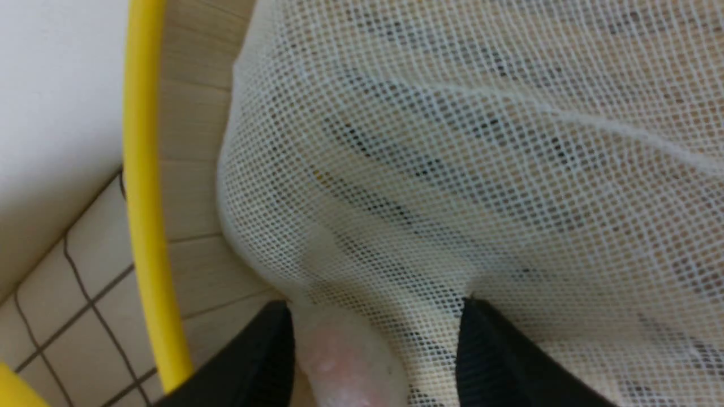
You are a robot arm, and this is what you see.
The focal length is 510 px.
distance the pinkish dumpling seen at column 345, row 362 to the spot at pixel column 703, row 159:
9 cm.
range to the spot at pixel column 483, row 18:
11 cm.
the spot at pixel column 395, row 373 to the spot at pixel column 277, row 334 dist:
4 cm.
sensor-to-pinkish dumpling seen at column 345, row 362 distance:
12 cm.
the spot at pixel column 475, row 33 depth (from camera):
11 cm.
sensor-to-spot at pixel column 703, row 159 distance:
10 cm.
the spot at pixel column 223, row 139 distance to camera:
13 cm.
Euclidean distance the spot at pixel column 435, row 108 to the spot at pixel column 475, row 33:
2 cm.
